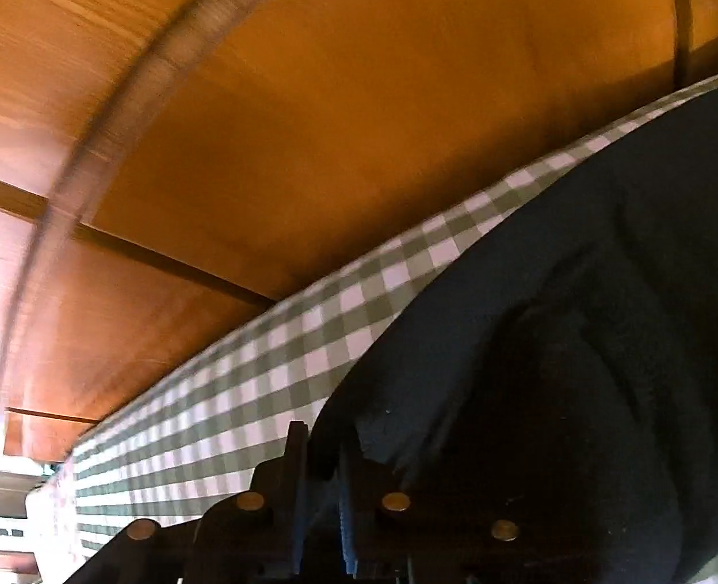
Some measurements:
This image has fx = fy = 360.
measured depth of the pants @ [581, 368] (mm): 127
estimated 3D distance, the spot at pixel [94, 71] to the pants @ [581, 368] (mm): 249
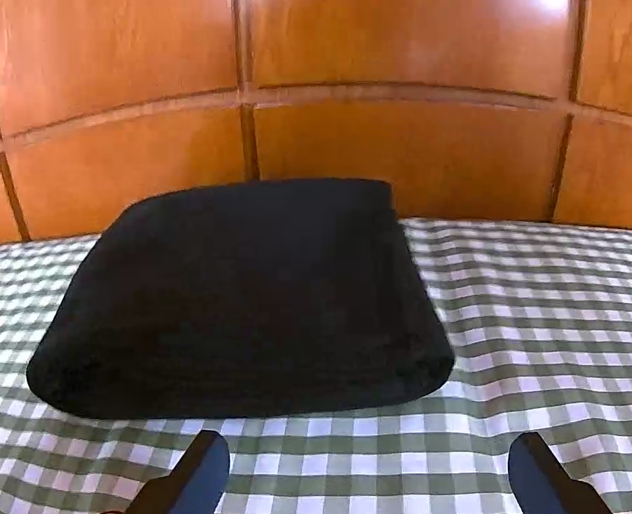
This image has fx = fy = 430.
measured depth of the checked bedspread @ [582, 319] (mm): 340
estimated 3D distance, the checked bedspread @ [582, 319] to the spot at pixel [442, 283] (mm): 138
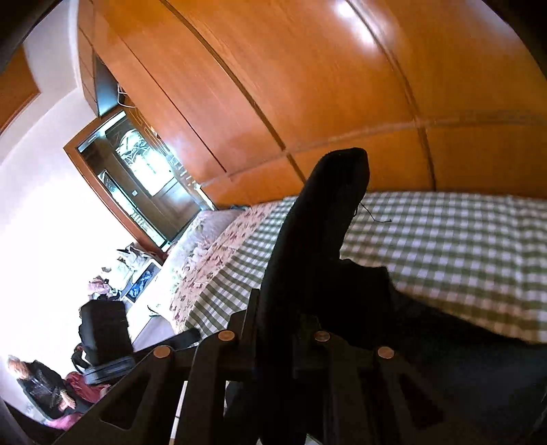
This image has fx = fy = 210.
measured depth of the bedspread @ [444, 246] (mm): 264
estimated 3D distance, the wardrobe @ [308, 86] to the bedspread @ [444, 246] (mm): 425
